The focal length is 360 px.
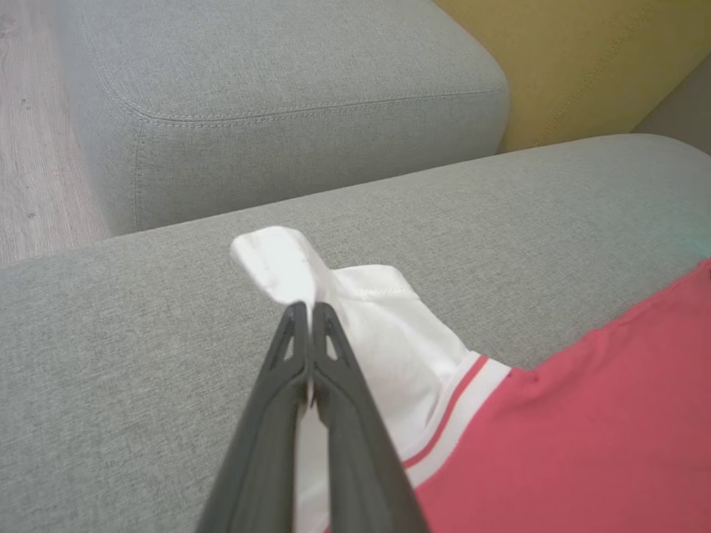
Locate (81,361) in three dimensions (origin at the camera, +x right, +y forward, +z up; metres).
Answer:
(-0.120, 0.143, -0.042)

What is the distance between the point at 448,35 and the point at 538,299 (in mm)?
454

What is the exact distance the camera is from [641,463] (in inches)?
7.17

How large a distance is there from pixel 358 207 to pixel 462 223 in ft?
0.241

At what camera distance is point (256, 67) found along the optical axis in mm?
357

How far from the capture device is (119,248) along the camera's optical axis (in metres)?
0.192

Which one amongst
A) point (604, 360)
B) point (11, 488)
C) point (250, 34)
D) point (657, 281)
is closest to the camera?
point (11, 488)

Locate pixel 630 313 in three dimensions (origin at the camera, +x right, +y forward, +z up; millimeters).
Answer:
(170, 241, -30)

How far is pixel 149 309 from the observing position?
0.167 m

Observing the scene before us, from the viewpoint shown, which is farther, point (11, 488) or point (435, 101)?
point (435, 101)

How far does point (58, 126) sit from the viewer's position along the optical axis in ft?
2.238

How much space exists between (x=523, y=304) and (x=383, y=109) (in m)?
0.291

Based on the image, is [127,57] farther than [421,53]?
No

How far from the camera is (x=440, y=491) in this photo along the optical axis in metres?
0.147

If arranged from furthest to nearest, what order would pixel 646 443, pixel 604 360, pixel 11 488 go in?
pixel 604 360 → pixel 646 443 → pixel 11 488

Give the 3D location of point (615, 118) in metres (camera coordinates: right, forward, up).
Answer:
(0.425, 0.646, 0.243)

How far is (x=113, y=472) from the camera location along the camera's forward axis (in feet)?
0.398

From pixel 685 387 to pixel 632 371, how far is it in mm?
36

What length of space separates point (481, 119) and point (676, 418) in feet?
1.418

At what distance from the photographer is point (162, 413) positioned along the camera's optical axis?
13.8cm

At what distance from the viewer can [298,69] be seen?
0.378m

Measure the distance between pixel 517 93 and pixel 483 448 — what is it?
23.69 inches

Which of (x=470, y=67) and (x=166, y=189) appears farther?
(x=470, y=67)
